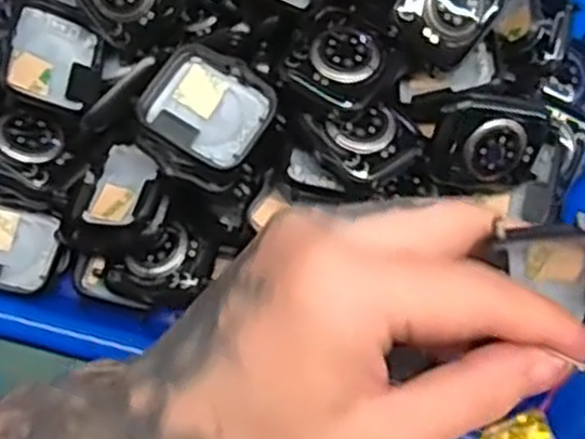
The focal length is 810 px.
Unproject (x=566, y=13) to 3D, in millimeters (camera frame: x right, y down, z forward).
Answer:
(111, -84, 321)

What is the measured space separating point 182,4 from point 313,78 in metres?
0.062

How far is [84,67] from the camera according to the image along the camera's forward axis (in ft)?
1.040

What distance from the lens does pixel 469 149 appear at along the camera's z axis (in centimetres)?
28.9

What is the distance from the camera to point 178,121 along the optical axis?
11.34 inches

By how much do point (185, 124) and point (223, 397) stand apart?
114mm

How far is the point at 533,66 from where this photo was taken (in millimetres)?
321

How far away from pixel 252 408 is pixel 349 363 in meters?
0.027

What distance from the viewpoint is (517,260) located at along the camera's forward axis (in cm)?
23.3

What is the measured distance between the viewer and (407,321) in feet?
0.662

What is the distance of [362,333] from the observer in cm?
19.9

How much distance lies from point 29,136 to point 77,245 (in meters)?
0.045

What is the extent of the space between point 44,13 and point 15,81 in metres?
0.031

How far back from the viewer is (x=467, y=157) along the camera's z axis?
29.0cm

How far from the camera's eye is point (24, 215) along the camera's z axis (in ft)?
1.069

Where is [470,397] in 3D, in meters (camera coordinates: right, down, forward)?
(0.048, 0.047, 0.223)

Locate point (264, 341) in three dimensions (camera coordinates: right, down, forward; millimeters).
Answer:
(-7, 29, 200)

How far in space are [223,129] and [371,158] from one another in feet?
0.176
